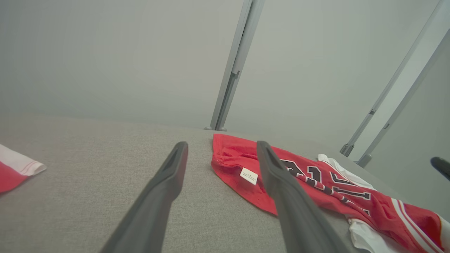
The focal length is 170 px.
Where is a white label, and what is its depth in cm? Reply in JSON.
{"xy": [249, 175], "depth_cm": 26.0}
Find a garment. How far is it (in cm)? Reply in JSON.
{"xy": [339, 192], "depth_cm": 29.3}
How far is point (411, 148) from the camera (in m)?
0.874
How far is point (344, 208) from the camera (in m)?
0.275
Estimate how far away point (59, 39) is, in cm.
45.1
